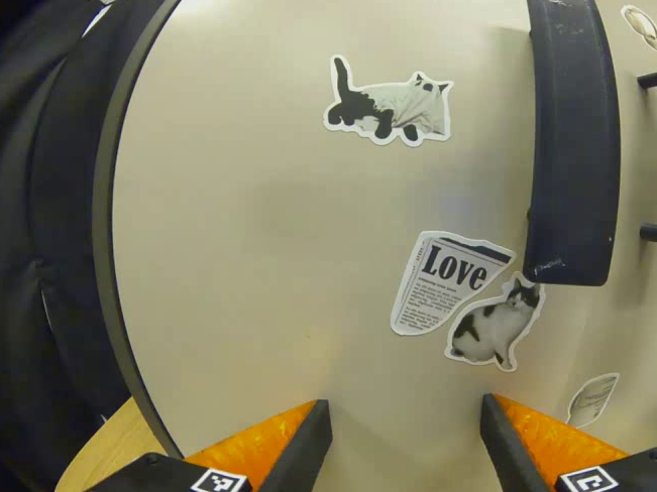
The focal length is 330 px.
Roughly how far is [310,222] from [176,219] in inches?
2.66

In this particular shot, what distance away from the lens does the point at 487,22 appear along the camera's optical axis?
0.111m

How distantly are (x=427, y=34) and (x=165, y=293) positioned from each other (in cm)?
19.2

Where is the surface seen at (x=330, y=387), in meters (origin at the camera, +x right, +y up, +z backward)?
(-0.002, -0.080, -0.149)

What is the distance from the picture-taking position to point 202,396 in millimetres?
160

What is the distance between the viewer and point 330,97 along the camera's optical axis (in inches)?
5.01

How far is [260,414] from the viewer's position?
0.157m

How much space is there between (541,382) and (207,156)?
222 millimetres

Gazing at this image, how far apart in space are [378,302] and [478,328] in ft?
0.168

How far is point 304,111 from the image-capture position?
130mm

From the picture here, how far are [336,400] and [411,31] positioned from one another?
21.1 cm

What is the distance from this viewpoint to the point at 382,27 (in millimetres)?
119

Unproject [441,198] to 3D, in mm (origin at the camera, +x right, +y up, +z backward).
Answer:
(47, 24, -129)

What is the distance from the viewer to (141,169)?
14.3 centimetres

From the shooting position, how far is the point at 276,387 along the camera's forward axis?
0.500 ft

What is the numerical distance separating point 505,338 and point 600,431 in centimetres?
16.3

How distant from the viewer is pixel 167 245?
147mm

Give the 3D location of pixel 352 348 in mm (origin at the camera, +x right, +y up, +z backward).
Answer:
(10, -54, -144)
